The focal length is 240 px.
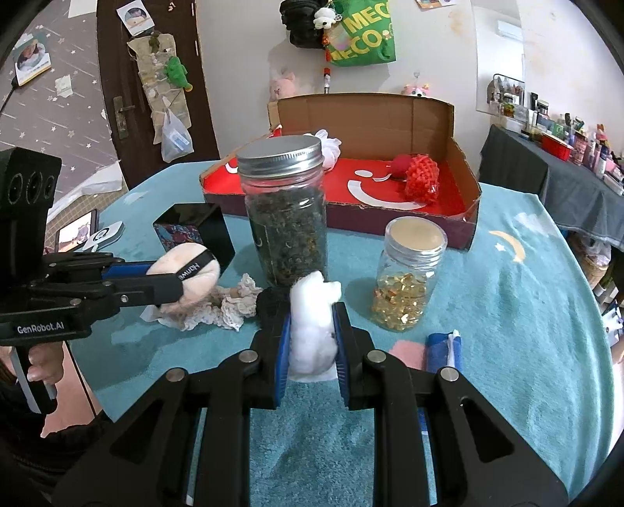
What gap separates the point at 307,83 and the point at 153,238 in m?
1.281

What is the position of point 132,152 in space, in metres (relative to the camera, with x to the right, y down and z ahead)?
(-1.013, -0.551, 1.021)

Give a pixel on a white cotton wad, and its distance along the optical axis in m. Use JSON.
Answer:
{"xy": [312, 328], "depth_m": 0.099}

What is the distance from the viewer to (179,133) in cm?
116.6

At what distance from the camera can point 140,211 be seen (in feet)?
1.335

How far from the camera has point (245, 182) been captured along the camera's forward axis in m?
0.144

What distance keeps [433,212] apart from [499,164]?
0.923 metres

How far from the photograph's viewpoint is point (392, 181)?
37.3 centimetres

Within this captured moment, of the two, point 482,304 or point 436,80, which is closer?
point 482,304

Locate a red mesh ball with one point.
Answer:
(421, 179)

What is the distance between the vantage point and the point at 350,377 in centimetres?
7.1

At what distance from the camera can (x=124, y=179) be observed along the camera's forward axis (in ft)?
3.322

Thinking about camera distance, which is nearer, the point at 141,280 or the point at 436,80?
the point at 141,280

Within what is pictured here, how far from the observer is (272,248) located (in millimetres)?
168

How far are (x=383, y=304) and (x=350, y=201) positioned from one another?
19.1 centimetres

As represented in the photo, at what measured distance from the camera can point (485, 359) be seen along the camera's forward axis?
13.3 cm

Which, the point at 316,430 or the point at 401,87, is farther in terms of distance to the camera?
the point at 401,87

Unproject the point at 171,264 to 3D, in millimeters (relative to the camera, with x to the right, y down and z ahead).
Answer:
(-91, 10, 140)

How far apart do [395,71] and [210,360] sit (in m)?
1.372
